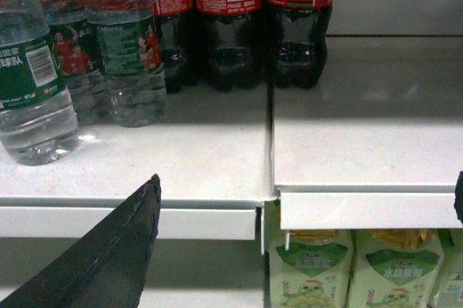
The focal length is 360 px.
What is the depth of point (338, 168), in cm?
31.6
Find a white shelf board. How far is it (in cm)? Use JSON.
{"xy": [374, 144], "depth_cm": 35.0}
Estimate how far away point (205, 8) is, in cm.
40.2
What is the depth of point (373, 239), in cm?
39.5
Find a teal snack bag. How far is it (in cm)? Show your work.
Pixel: (398, 262)
Edge pixels: (353, 271), (437, 271)
Size in the image = 437 − 353 = 84 px
True size ≈ 9.4 cm
Distance = focal length × true size ÷ size in the image = 360 × 9.4 ÷ 84 = 40.3 cm
